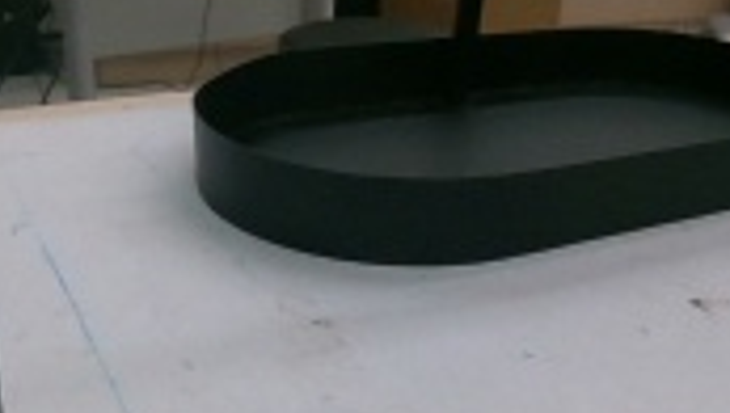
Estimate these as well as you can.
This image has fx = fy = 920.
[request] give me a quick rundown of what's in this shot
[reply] A black oval tray with raised sides sits on a scuffed white tabletop, with a blurry room behind it.
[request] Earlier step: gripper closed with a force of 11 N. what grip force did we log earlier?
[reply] 11 N
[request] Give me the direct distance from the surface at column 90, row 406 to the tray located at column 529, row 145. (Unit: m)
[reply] 0.241 metres
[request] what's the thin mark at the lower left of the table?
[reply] a blue line
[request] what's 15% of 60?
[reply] 9
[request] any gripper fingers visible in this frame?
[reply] No, there are no gripper fingers in view.
